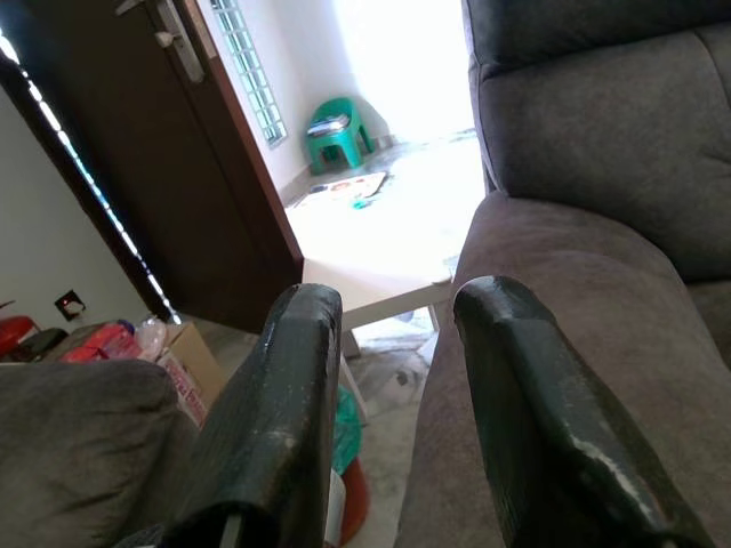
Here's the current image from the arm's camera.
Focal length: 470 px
Taking pixel (79, 461) as the reference, pixel (264, 203) is farther away by 638mm.
